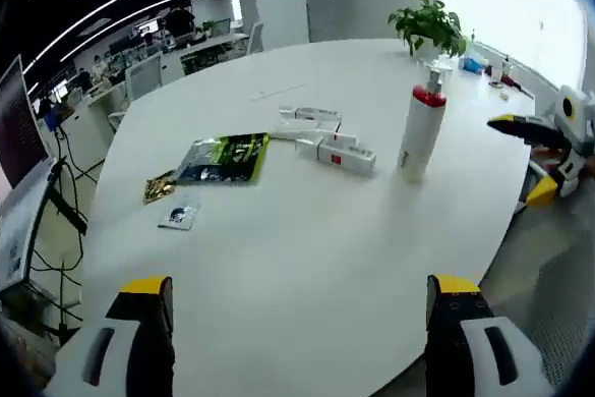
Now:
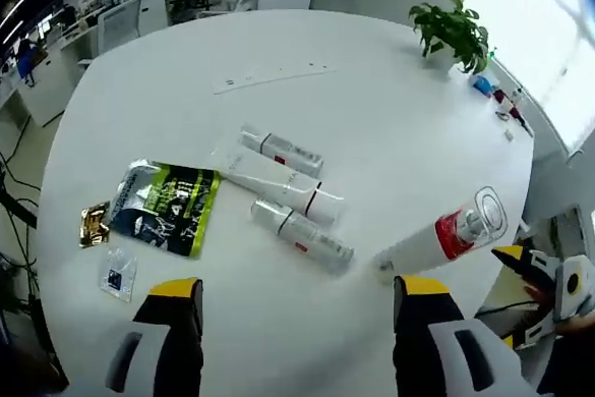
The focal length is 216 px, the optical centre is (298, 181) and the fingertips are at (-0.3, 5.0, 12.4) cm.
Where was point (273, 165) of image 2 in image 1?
[305, 121]
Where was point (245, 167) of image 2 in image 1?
[286, 126]
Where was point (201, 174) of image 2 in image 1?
[254, 137]
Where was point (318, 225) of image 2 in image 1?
[345, 143]
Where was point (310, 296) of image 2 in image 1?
[347, 195]
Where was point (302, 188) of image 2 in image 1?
[328, 129]
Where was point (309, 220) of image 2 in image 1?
[338, 141]
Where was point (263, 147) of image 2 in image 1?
[297, 113]
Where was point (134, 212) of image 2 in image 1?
[200, 167]
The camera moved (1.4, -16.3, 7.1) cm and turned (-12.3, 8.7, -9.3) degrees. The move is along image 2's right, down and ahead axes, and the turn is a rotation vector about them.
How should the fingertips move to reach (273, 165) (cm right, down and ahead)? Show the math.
Match in image 1: (305, 121)
Lens distortion: small
Corrected for the turn = (305, 121) rotated by (12.3, -8.7, 9.3) degrees = (286, 66)
Disparity in y = 66 - 165 = -99 px
Pixels from centre = 66 - 181 = -115 px
Depth = (focal length * move down - pixels from centre * move ahead) / disparity = (216 * (-16.3) - (-115) * 7.1) / (-99) = (-3520.8 - (-816.5)) / (-99) = -2704.3 / (-99) = 27.3 cm
Right of the camera = (x - centre x) * depth / focal length = (273 - 298) * 27.3 / 216 = -3.2 cm
Down from the camera = (y - centre y) * depth / focal length = (165 - 181) * 27.3 / 216 = -2.0 cm
Offset = (right, down, depth) - fingertips = (-3.2, -2.0, 27.3) - (-0.3, 5.0, 12.4) = (-2.9, -7.0, 14.9) cm
Is that point where the fingertips would close? no
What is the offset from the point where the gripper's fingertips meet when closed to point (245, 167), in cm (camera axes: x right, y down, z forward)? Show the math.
Match in image 1: (286, 126)
Lens distortion: small
Corrected for the turn = (286, 126) rotated by (12.3, -8.7, 9.3) degrees = (264, 67)
Disparity in y = 67 - 167 = -100 px
Pixels from centre = 67 - 181 = -114 px
Depth = (focal length * move down - pixels from centre * move ahead) / disparity = (216 * (-16.3) - (-114) * 7.1) / (-100) = (-3520.8 - (-809.4)) / (-100) = -2711.4 / (-100) = 27.1 cm
Right of the camera ~ -6.8 cm
Down from the camera ~ -1.7 cm
Offset = (right, down, depth) - fingertips = (-6.8, -1.7, 27.1) - (-0.3, 5.0, 12.4) = (-6.5, -6.7, 14.7) cm
Is that point where the fingertips would close? no
